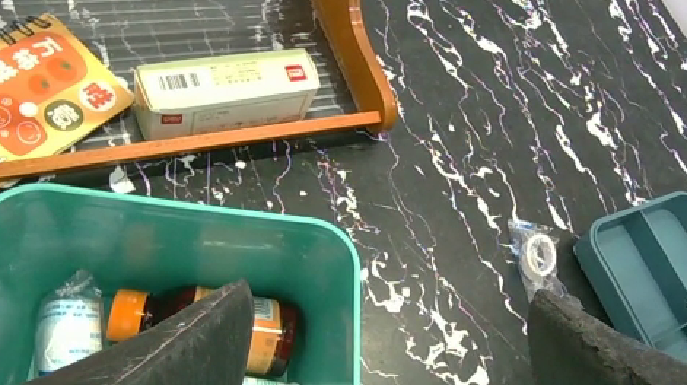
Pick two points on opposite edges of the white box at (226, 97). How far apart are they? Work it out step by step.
True size: about 4.6 cm
Endpoints: (221, 56), (230, 128)
Apparent size = sqrt((230 - 221)^2 + (128 - 56)^2) = 73 px
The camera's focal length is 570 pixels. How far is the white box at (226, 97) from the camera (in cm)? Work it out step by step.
Distance = focal length * true size / apparent size = 570 * 4.6 / 73 = 35.9 cm
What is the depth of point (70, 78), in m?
0.369
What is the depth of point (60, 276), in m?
0.296
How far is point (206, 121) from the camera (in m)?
0.370
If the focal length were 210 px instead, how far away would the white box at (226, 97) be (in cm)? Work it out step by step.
Distance = focal length * true size / apparent size = 210 * 4.6 / 73 = 13.2 cm
